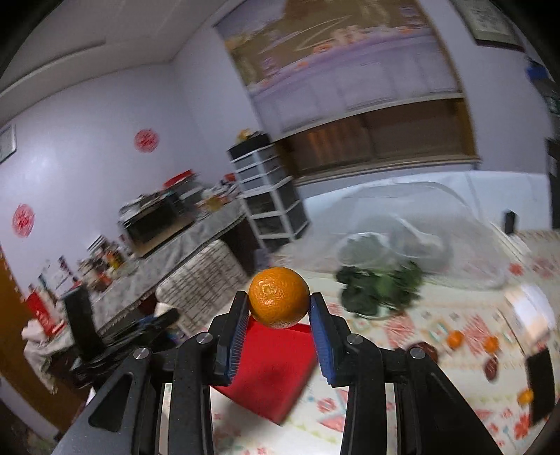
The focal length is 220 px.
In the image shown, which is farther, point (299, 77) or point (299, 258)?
point (299, 77)

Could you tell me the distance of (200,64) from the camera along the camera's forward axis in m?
1.523

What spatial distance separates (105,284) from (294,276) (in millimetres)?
1538

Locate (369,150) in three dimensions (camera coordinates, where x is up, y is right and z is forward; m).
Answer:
(0.669, 0.680, 1.377)

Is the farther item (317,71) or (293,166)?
(293,166)

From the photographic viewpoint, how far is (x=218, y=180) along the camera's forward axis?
2.176m

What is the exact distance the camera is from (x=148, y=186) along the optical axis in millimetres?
1656

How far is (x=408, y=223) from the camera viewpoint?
0.528 meters

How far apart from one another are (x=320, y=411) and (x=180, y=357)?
36.5cm

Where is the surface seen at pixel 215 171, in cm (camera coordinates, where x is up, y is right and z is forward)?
(75.0, -65.3, 215.8)

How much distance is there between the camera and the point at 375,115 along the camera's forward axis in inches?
47.03

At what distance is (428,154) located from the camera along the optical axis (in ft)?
3.645

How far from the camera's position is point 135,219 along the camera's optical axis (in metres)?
1.220

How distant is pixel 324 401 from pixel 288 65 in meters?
1.790

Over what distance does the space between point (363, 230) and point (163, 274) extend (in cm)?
125.6

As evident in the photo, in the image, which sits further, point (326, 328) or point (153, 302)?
point (153, 302)

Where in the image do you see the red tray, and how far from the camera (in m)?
(270, 371), 0.410 m

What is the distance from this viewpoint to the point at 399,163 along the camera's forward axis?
122.4cm
